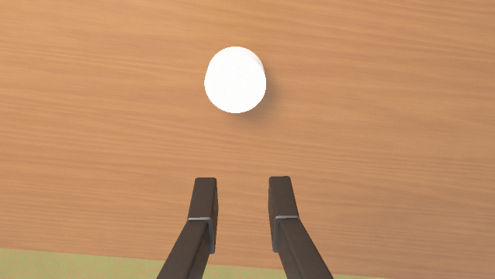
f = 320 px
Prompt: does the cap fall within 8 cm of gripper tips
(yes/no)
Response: No

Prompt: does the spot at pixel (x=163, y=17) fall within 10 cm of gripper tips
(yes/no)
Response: No

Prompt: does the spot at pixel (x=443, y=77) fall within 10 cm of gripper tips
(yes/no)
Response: No

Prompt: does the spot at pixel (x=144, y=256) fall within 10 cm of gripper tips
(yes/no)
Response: No

